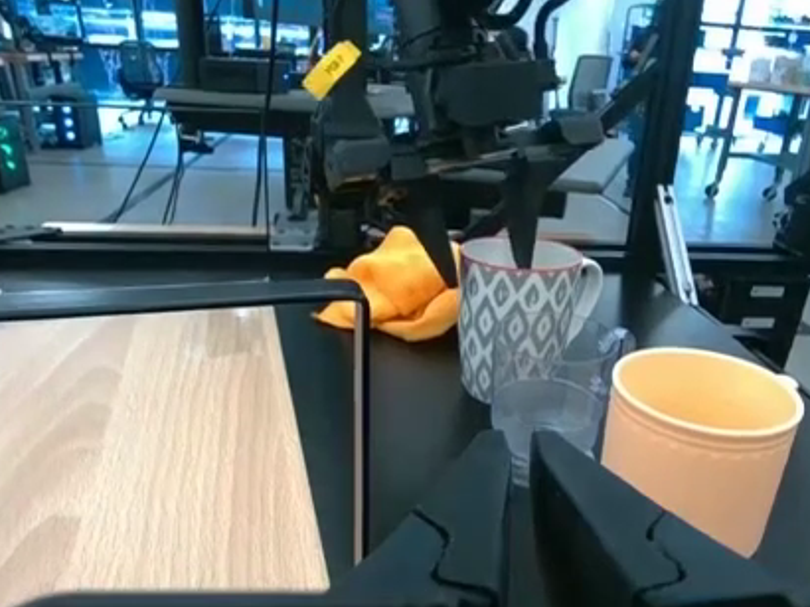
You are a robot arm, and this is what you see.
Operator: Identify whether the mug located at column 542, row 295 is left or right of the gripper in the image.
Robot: My answer: right.
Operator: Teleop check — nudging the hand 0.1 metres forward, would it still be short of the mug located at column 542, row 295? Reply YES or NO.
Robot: YES
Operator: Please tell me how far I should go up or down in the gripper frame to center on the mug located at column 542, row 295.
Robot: It's 0.050 metres down.
